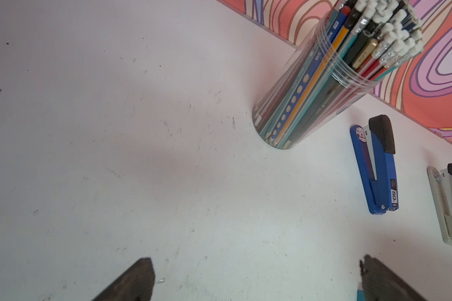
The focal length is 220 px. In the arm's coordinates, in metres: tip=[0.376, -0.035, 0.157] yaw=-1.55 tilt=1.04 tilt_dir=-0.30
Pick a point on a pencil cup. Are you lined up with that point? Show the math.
Pencil cup: at (318, 87)
Where the gripper would land if lowered straight down: (186, 271)
Offset right in the image: about 0.081 m
Offset up in the image: about 0.151 m
Image right, in the arm's axes = (cos(yaw), sin(yaw)) = (cos(-1.55), sin(-1.55)) = (0.021, -1.000)
Image up, in the arm's axes = (-sin(yaw), cos(yaw)) = (1.000, 0.021)
Move = offset right * image right + offset up * image up = 0.081 * (0.021, -1.000) + 0.151 * (1.000, 0.021) = (0.153, -0.078) m
Target = tip + move = (0.376, -0.035) + (0.153, -0.078) = (0.529, -0.113) m
Distance to move = sqrt(0.153^2 + (-0.078)^2) = 0.172 m
Lined up (within 0.02 m)? 0.172 >= 0.02, so no
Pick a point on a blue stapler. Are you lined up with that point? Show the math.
Blue stapler: at (372, 139)
Where the gripper would land if lowered straight down: (186, 271)
Offset right in the image: about 0.270 m
Offset up in the image: about 0.183 m
Image right, in the arm's axes = (cos(yaw), sin(yaw)) = (cos(-1.55), sin(-1.55)) = (0.021, -1.000)
Image up, in the arm's axes = (-sin(yaw), cos(yaw)) = (1.000, 0.021)
Move = offset right * image right + offset up * image up = 0.270 * (0.021, -1.000) + 0.183 * (1.000, 0.021) = (0.189, -0.266) m
Target = tip + move = (0.376, -0.035) + (0.189, -0.266) = (0.565, -0.301) m
Distance to move = sqrt(0.189^2 + (-0.266)^2) = 0.326 m
Lined up (within 0.02 m)? 0.326 >= 0.02, so no
